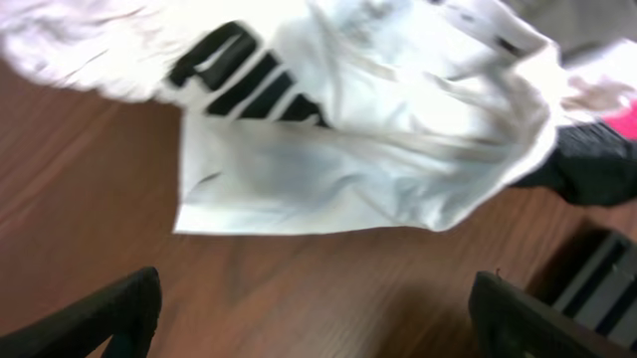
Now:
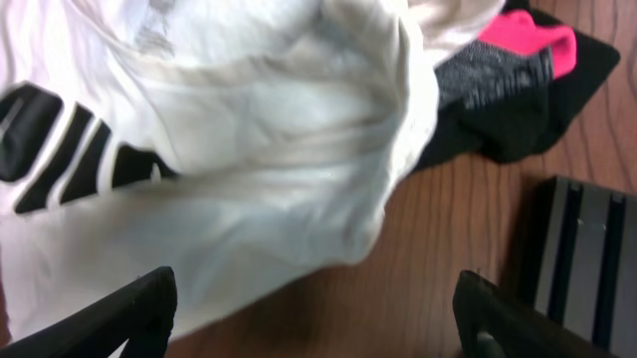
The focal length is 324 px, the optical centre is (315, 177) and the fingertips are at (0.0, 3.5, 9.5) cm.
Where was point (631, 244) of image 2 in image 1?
out of view
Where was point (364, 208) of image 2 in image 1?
[464, 199]
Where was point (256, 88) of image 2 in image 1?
[420, 93]
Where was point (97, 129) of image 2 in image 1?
[279, 75]
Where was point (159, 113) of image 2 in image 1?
[337, 83]
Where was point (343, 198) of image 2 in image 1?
[444, 186]
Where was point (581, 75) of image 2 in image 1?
out of view
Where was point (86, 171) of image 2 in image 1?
[265, 102]
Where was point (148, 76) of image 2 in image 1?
[341, 56]
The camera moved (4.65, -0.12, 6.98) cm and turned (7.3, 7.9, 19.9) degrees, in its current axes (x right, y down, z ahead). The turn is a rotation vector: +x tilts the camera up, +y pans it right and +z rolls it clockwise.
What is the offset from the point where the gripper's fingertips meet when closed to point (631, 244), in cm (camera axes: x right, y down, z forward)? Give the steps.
Match in image 1: out of view, so can't triangulate
Depth by eye ≈ 15.9 cm
Right of the camera ≈ 15.7 cm
Down from the camera ≈ 3.3 cm
From the fingertips = (right, down, depth) - fingertips = (15.7, 3.3, 15.9) - (0.0, 3.5, 9.5) = (15.7, -0.2, 6.4) cm
Between the fingers? no
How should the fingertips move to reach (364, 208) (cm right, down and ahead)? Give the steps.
Match in image 1: (464, 199)
Lens distortion: small
Corrected for the turn = (464, 199) rotated by (-7.3, -7.9, -19.9) degrees = (420, 195)
Disparity in x = 420 - 364 = 56 px
Pixels from centre = 420 - 315 = 105 px
Depth = (focal length × move right - pixels from centre × move ahead) / disparity = (324 × 4.65 - 105 × 6.98) / 56 = (1506.6 - 732.9) / 56 = 773.7 / 56 = 13.8 cm
Right of the camera = (x - centre x) × depth / focal length = (364 - 315) × 13.8 / 324 = 2.1 cm
Down from the camera = (y - centre y) × depth / focal length = (208 - 177) × 13.8 / 324 = 1.3 cm
From the fingertips = (right, down, depth) - fingertips = (2.1, 1.3, 13.8) - (0.0, 3.5, 9.5) = (2.1, -2.2, 4.3) cm
Between the fingers? no
